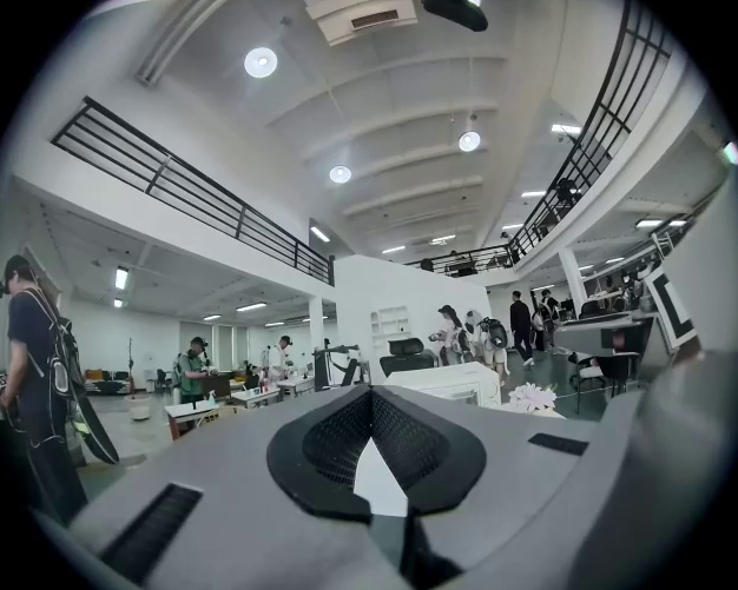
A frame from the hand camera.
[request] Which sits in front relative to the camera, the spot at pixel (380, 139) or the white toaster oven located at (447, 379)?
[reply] the white toaster oven located at (447, 379)
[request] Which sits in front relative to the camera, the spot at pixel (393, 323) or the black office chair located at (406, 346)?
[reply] the black office chair located at (406, 346)
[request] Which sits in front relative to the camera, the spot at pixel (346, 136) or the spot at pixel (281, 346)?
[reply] the spot at pixel (281, 346)
